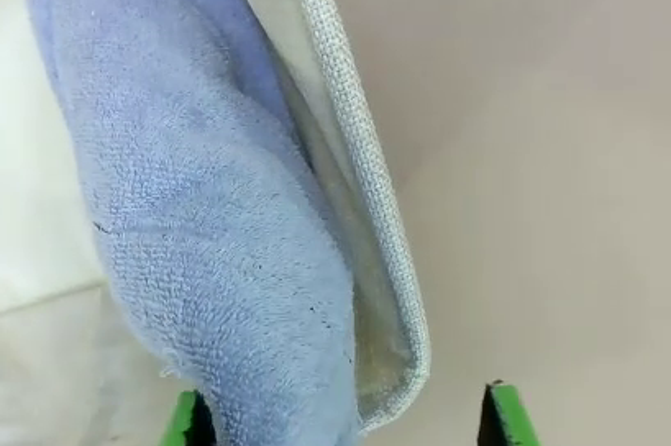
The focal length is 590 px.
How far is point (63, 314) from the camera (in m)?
0.288
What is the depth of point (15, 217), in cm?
27.5
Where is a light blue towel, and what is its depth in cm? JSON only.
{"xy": [223, 259], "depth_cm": 14.3}
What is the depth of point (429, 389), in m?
0.364
